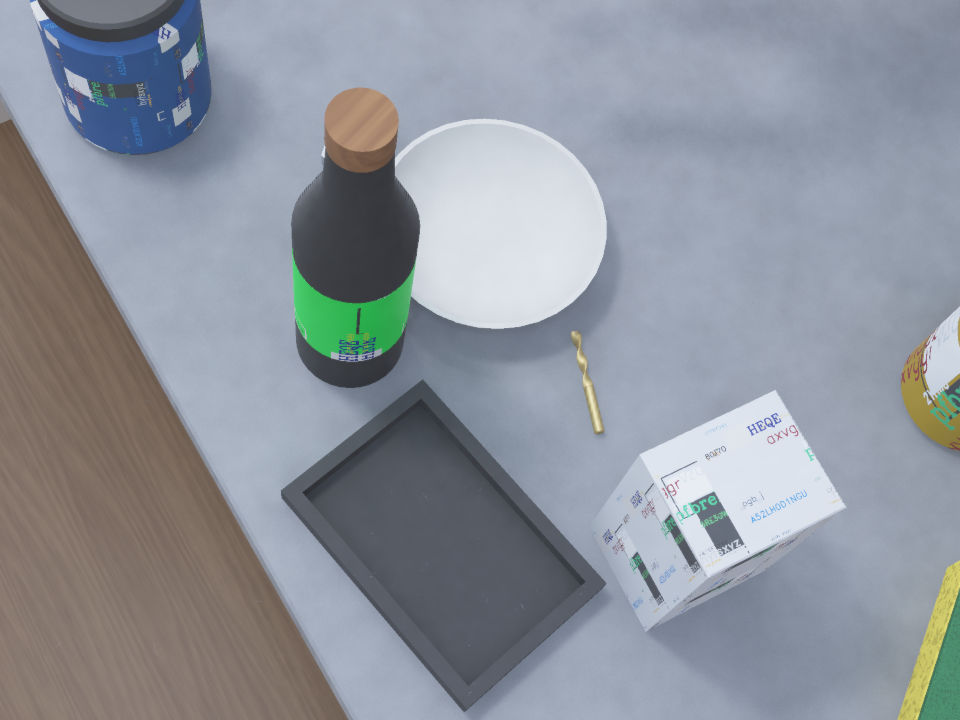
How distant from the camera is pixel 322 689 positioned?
1470 millimetres

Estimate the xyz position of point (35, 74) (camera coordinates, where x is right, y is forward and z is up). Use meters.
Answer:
(-0.260, 0.815, 0.167)

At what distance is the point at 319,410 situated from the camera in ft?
2.487

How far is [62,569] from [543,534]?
905 millimetres

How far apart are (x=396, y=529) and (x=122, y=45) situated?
0.285m

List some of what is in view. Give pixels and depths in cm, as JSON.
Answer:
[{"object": "box", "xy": [713, 509], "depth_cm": 62.4}, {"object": "tray", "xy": [443, 543], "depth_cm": 73.5}]

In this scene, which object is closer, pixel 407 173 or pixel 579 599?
pixel 579 599

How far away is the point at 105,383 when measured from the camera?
156.8 centimetres

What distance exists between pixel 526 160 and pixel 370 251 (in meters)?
0.212

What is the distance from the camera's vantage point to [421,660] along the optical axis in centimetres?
71.0

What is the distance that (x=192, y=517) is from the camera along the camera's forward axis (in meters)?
1.523

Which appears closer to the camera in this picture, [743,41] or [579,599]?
[579,599]

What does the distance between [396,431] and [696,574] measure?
0.660ft

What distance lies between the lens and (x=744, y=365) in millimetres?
795

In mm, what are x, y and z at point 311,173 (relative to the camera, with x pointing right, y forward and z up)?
(-98, 811, 109)

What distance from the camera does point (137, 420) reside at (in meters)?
1.557

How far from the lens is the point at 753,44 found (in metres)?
0.878

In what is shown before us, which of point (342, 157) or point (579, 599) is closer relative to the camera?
point (342, 157)
